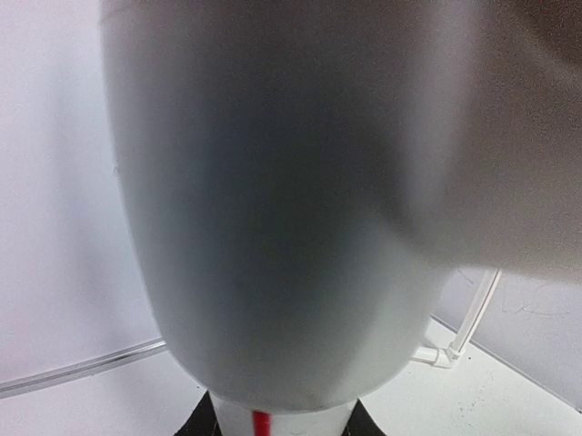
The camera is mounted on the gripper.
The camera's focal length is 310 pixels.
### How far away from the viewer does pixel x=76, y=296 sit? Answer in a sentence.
The estimated depth of pixel x=76, y=296 from the camera is 0.408 m.

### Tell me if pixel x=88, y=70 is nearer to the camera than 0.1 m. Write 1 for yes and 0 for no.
0

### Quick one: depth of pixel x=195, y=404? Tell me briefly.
From the lens, pixel x=195, y=404 is about 0.396 m away.

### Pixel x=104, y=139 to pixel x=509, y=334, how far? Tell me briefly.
Going straight from pixel x=104, y=139 to pixel x=509, y=334 covers 0.775 m.

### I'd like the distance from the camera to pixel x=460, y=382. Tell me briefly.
The image puts pixel x=460, y=382 at a depth of 0.427 m.

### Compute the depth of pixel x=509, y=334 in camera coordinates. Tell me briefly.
The camera is separated from pixel x=509, y=334 by 0.464 m.

